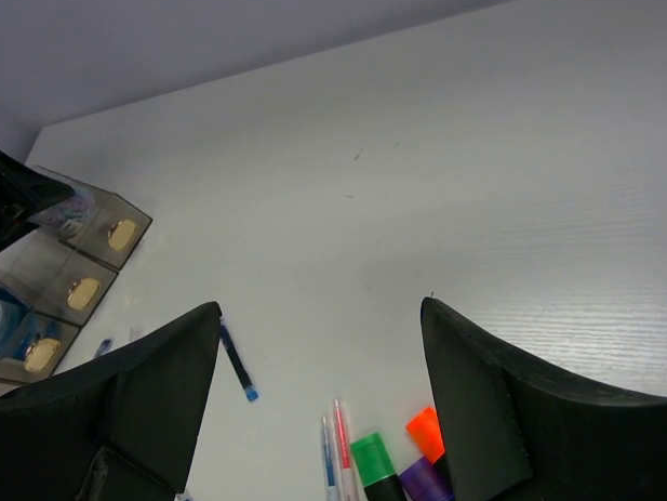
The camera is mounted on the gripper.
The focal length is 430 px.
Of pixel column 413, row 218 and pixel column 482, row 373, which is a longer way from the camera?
pixel column 413, row 218
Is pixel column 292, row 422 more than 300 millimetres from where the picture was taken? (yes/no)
yes
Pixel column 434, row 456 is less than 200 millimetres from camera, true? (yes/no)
no
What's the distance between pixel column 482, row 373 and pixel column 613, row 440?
41 millimetres
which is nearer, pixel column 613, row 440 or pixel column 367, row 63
pixel column 613, row 440
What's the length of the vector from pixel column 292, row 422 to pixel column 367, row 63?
426 millimetres
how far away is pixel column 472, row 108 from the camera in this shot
442 millimetres
